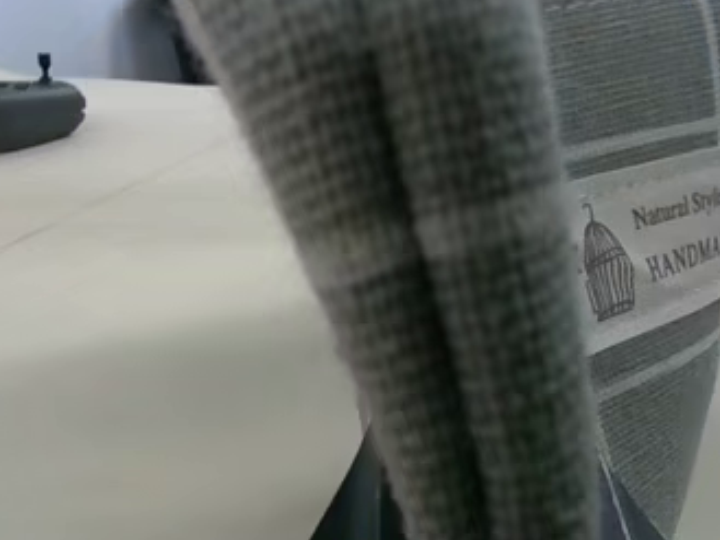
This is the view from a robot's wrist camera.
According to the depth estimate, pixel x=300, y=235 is 6 cm from the camera.
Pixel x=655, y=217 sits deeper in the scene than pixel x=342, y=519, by 5 cm.
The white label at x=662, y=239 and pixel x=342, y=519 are 8 cm apart.
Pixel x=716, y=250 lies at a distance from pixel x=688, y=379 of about 2 cm.
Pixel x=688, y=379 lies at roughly 14 cm from the camera.
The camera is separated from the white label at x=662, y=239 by 13 cm.
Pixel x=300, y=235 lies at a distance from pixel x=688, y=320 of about 9 cm.
